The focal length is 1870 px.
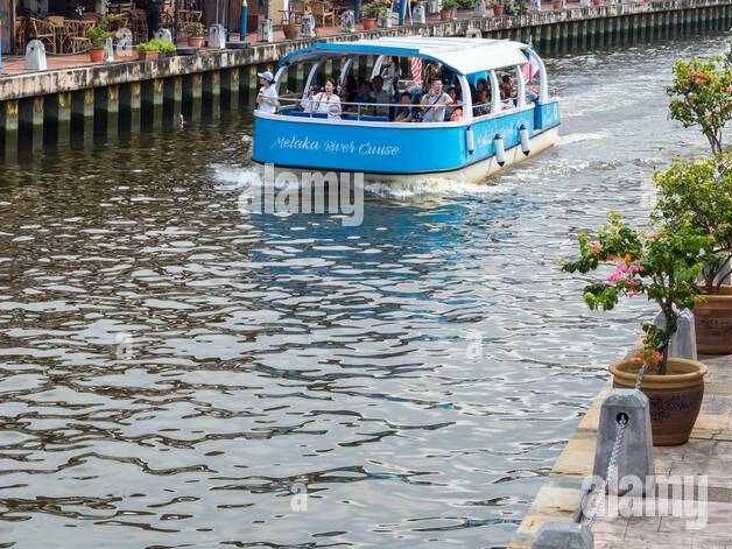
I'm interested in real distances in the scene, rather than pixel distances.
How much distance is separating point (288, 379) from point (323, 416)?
1567mm

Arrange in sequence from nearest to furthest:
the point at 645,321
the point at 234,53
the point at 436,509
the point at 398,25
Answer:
the point at 436,509 → the point at 645,321 → the point at 234,53 → the point at 398,25

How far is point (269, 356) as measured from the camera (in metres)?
21.4

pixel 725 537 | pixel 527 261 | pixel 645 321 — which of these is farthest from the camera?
pixel 527 261

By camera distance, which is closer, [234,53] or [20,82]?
[20,82]

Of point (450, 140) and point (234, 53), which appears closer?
point (450, 140)

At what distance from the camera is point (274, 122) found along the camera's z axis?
32.5 metres

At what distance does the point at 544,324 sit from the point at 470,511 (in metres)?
7.80

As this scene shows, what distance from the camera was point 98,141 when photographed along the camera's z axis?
41375 mm

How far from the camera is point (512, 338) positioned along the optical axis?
74.7 feet

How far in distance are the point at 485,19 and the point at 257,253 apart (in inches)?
1763

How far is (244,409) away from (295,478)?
2365 millimetres

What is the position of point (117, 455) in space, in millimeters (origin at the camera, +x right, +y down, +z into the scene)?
(-2323, 1687, 17391)

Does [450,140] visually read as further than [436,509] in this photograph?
Yes

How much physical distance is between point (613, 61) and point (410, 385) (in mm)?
54959

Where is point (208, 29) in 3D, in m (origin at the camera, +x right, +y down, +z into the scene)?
(-4.54, -7.04, 53.50)

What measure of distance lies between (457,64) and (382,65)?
354 centimetres

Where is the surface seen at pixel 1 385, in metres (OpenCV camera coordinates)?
(-3.86, 1.18, 19.71)

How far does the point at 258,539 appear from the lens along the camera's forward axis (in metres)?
15.2

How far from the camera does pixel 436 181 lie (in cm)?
3333

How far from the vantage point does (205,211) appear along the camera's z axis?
31881 millimetres

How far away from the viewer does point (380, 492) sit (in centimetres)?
1646

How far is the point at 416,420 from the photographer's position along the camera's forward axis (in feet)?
61.8
